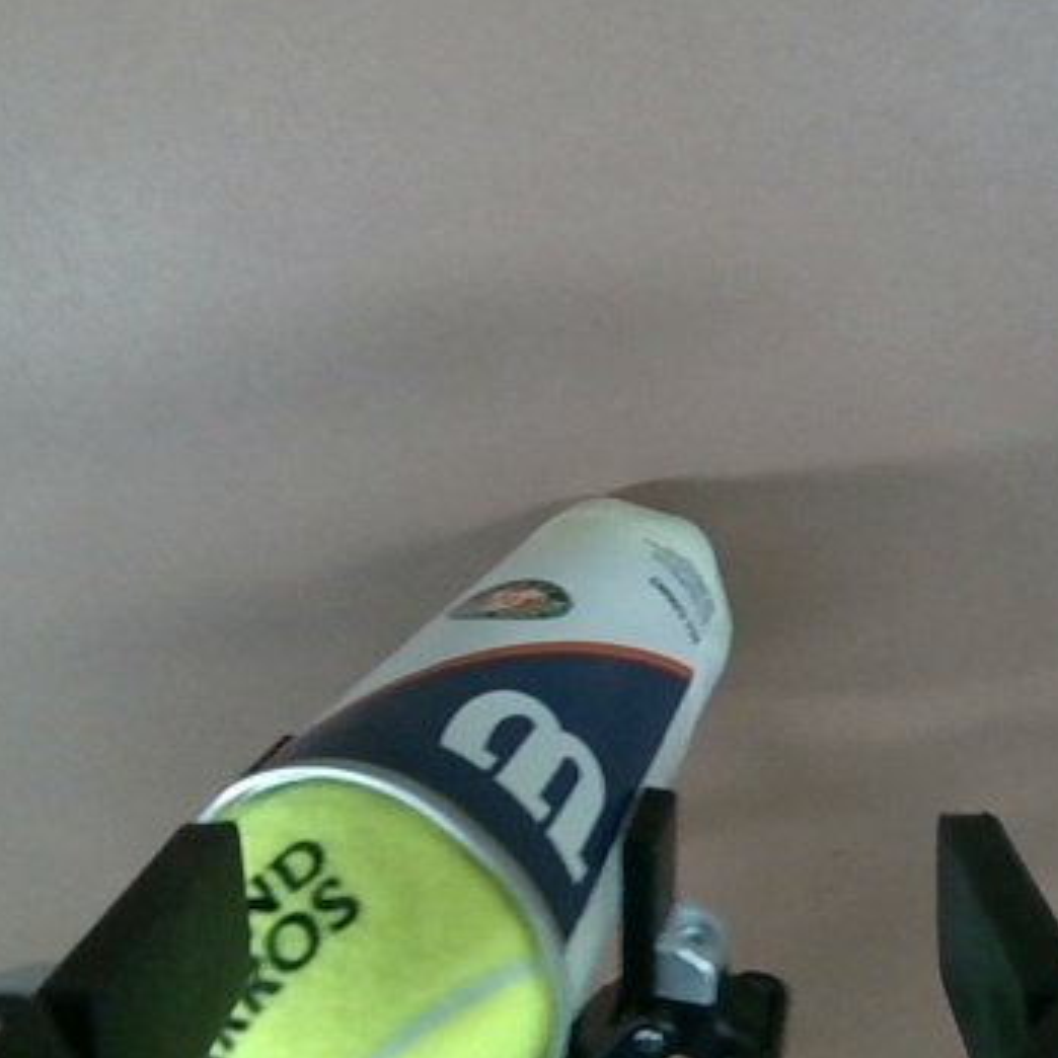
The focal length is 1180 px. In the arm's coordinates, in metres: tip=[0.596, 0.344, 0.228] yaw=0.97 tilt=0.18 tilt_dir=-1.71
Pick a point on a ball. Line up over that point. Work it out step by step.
Ball: at (345, 983)
Going straight down, the gripper lands at: (745, 454)
Error right in the image ≈ -0.042 m
Error up in the image ≈ -0.032 m
Image right, in the arm's axes = (cos(yaw), sin(yaw)) = (cos(0.97), sin(0.97)) = (0.565, 0.825)
Image up, in the arm's axes = (-sin(yaw), cos(yaw)) = (-0.825, 0.565)
Move = error right × image right + error up × image up = -0.042 × (0.565, 0.825) + (-0.032) × (-0.825, 0.565) = (0.003, -0.053) m
New position = tip + move = (0.596, 0.344) + (0.003, -0.053) = (0.599, 0.291) m
Distance to move = √(0.003² + (-0.053)²) = 0.053 m
Lined up before the move (within 0.02 m)? 0.053 ≥ 0.02, so no
